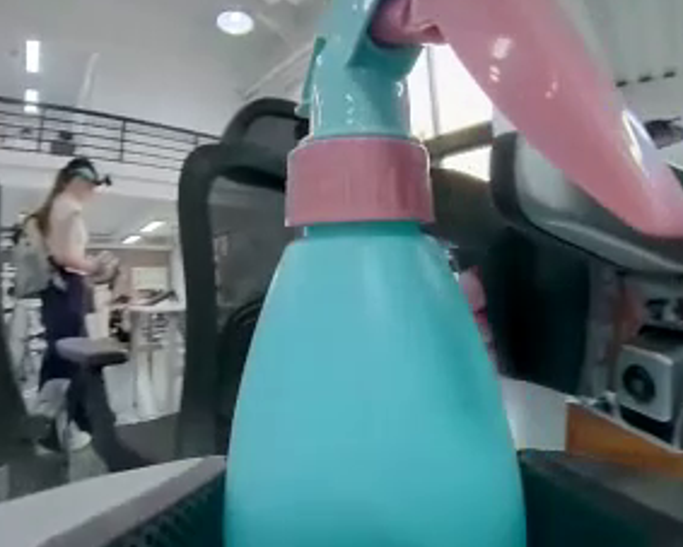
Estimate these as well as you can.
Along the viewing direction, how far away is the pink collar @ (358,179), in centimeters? Roughly 9.5 cm from the viewpoint.
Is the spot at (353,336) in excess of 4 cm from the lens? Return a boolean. true
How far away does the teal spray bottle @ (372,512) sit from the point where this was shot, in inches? Maybe 2.8 in.
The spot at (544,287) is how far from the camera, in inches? Approximately 5.4 in.
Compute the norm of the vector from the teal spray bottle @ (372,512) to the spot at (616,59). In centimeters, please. Around 370.3 cm, point to point.
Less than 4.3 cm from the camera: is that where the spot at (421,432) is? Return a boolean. false
